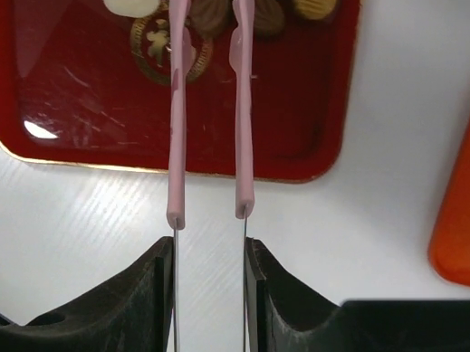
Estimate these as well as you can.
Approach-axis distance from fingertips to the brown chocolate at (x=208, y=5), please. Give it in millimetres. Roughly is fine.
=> 168 millimetres
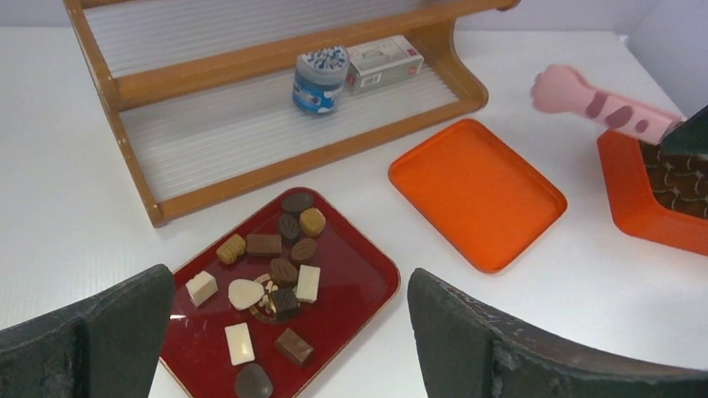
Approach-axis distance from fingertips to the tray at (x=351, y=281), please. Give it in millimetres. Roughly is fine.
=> 153 millimetres
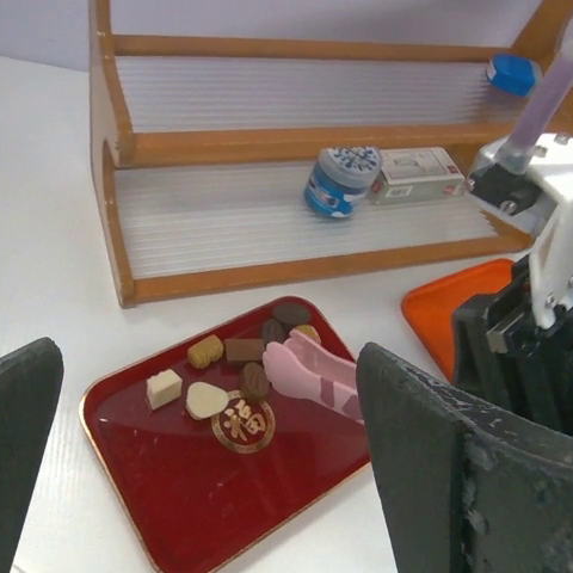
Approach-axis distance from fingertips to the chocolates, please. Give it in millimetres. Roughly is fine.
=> 118 millimetres
